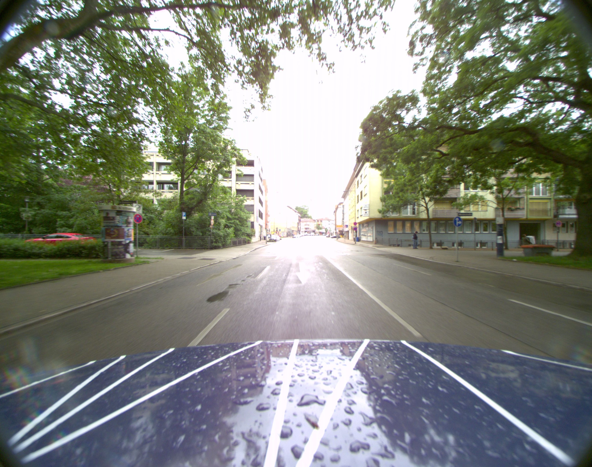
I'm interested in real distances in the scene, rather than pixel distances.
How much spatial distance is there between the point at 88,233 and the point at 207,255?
14.8 meters

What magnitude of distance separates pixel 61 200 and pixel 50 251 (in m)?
13.7

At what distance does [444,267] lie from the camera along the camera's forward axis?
35.6ft

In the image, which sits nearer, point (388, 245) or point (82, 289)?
point (82, 289)

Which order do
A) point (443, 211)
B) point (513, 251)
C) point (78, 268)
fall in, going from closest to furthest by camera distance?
point (78, 268), point (513, 251), point (443, 211)

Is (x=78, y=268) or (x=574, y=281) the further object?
(x=78, y=268)

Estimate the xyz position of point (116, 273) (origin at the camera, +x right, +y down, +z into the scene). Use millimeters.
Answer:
(-7619, 1564, 8749)

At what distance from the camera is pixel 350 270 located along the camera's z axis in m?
9.45

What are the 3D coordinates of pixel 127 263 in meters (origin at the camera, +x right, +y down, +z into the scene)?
(-8.27, 1.34, 10.15)

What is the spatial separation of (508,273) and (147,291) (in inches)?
543

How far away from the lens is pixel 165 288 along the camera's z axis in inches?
266

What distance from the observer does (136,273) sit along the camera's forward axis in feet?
28.7

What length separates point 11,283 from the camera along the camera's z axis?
604 cm

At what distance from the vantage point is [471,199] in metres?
23.8

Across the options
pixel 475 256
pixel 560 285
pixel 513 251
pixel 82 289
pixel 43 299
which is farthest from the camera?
pixel 513 251

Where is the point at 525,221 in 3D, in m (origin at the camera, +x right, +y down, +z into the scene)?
(34.05, -2.12, 30.97)

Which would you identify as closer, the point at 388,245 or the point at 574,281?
the point at 574,281

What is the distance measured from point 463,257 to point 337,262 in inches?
401

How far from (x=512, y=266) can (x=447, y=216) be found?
72.1 feet

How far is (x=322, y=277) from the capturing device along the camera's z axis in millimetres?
7893

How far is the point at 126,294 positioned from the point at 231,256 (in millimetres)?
10450

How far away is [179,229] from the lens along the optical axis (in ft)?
68.3

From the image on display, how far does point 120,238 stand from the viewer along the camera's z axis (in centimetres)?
993
